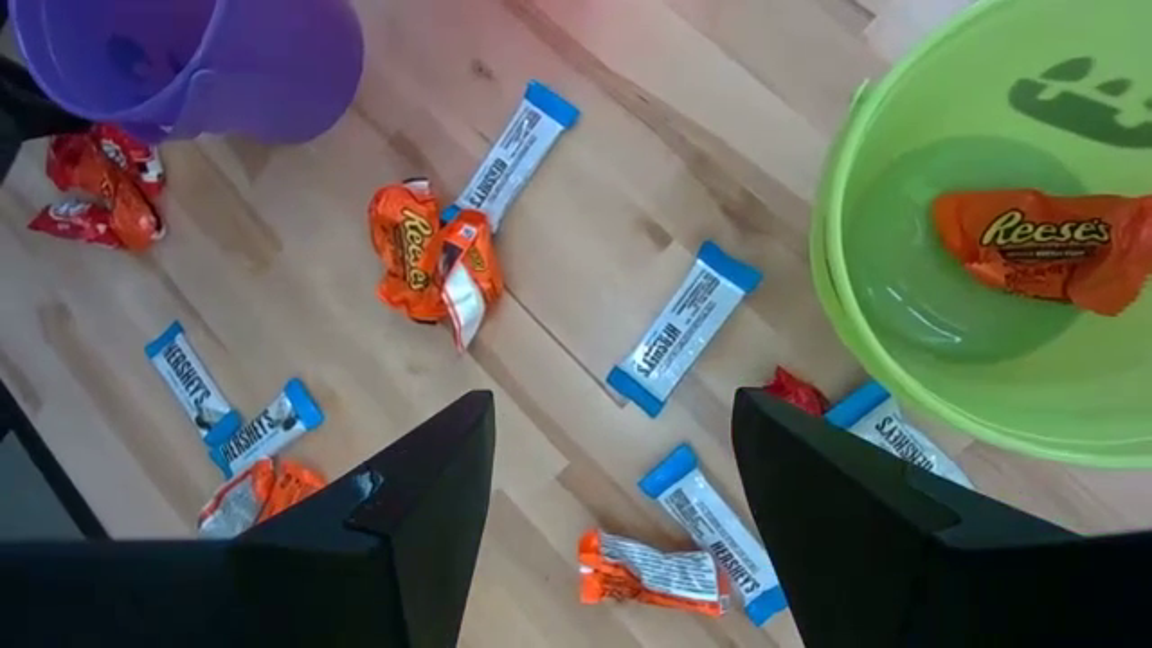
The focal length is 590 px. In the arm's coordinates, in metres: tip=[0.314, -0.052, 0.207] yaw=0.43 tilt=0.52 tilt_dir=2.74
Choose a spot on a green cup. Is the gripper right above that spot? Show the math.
Green cup: pixel (864, 342)
Spot straight below the gripper: (737, 360)
Gap right in the picture: about 0.050 m
Gap up in the picture: about 0.012 m
Picture right, in the arm's axes = (cos(yaw), sin(yaw)) = (cos(0.43), sin(0.43)) = (0.909, 0.417)
Picture up, in the arm's axes = (-sin(yaw), cos(yaw)) = (-0.417, 0.909)
Move = gap right * picture right + gap up * picture up = 0.050 * (0.909, 0.417) + 0.012 * (-0.417, 0.909) = (0.040, 0.032) m
Target = tip + move = (0.314, -0.052) + (0.040, 0.032) = (0.354, -0.020) m
Distance to move = sqrt(0.040^2 + 0.032^2) = 0.051 m
Lined up (within 0.02 m)? 0.051 >= 0.02, so no
